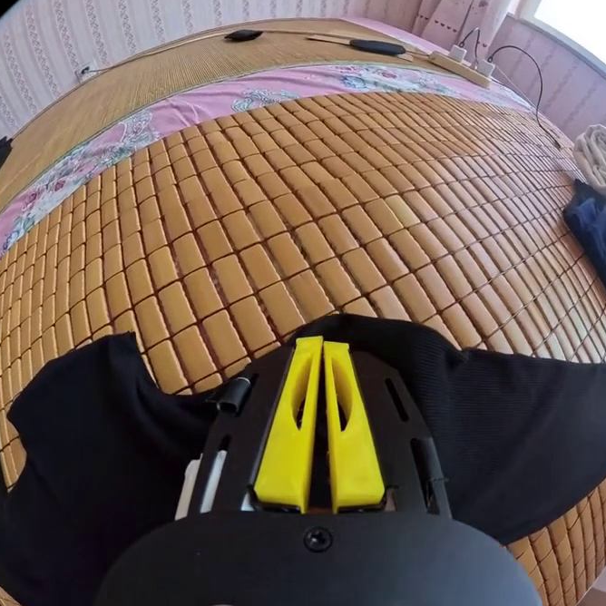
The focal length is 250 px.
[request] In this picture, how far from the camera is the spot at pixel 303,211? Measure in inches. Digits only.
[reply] 9.1
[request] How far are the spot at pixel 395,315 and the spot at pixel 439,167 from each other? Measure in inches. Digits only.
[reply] 8.8
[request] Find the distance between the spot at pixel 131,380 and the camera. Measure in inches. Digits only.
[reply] 5.9
